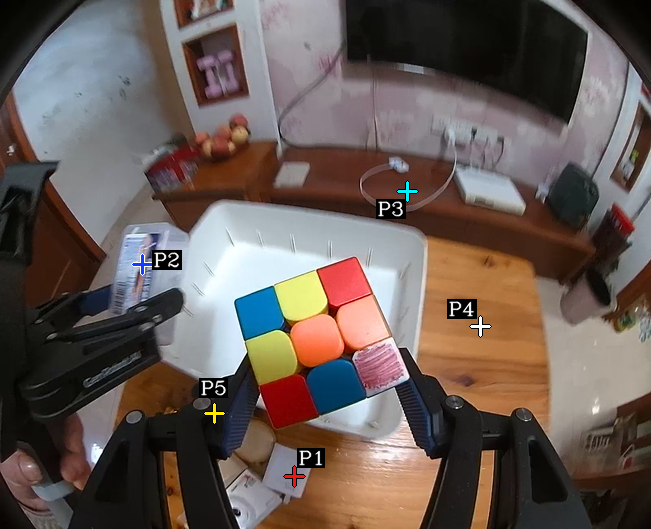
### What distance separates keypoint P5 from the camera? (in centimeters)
6.8 cm.

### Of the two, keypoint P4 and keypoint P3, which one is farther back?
Keypoint P3.

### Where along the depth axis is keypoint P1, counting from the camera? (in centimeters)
20.5 cm.

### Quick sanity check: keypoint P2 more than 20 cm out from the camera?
No.

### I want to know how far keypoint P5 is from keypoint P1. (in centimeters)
20.7 cm.

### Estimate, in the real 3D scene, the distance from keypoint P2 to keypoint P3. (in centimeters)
93.8 cm.

